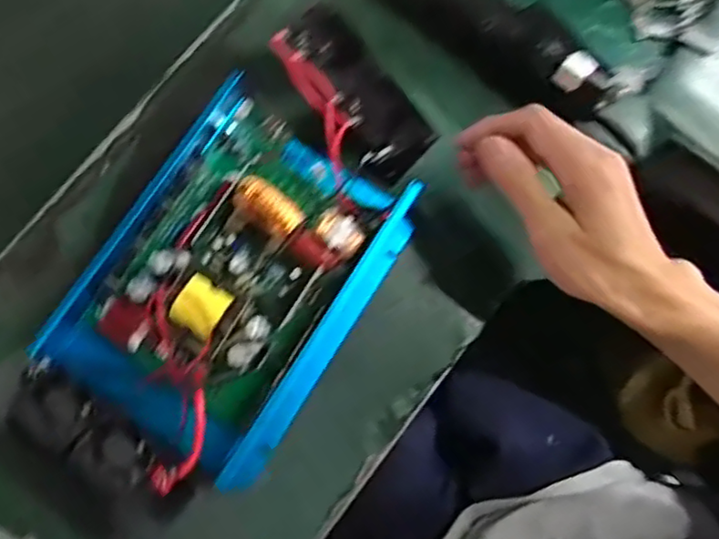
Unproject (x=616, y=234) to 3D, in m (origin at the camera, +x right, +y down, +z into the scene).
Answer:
(0.134, -0.019, 0.370)

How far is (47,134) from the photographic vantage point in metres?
0.531

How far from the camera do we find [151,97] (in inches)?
16.96

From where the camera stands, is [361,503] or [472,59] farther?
[361,503]

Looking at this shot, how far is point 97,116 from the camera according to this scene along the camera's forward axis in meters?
0.547

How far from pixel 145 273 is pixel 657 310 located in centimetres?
29.3

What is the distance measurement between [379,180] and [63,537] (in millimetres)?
309

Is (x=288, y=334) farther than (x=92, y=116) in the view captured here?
No

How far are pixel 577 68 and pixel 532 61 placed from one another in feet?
0.095

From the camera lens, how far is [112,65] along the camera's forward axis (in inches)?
21.53

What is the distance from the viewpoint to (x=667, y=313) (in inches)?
14.94

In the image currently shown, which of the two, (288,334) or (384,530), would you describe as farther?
(384,530)

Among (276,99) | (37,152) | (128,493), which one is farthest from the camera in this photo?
(37,152)

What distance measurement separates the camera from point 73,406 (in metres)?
0.330

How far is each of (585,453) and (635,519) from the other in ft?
0.184

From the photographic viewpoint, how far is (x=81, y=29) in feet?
1.736

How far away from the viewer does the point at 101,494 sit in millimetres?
315

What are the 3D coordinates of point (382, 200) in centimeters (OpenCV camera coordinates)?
(1.1, -4.7, 43.2)

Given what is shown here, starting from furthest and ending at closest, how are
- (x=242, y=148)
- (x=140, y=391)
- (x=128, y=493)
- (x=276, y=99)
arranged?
(x=276, y=99), (x=242, y=148), (x=140, y=391), (x=128, y=493)

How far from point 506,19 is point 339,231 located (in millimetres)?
194

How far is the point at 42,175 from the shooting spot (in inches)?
20.97

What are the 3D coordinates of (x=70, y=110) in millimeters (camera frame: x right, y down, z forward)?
(-273, -151, 536)
